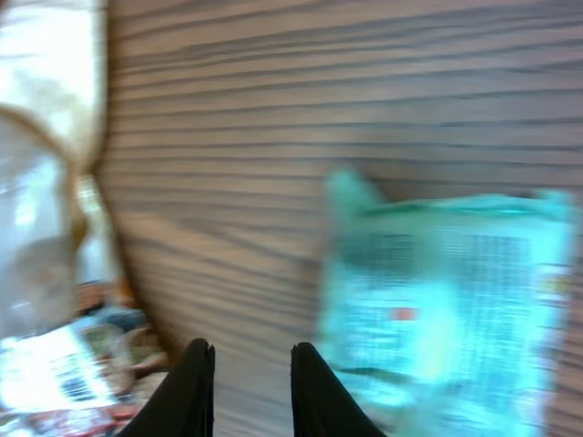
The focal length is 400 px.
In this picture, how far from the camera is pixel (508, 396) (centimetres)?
Roughly 13.5 cm.
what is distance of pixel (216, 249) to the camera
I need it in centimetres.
It's roughly 17.8 cm from the lens.
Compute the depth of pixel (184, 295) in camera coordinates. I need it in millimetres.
Roughly 183 mm from the viewpoint.
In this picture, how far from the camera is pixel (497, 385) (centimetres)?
About 13.5 cm from the camera.
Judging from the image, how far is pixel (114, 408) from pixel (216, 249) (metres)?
About 0.079 m.
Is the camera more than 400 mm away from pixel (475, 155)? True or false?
false
